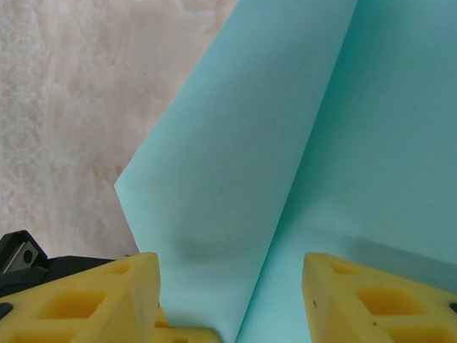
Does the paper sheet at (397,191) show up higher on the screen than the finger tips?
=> yes
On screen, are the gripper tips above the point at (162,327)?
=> yes
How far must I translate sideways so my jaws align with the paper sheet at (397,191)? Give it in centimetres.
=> 4.5 cm right
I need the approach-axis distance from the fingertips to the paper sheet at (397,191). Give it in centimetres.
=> 0.8 cm
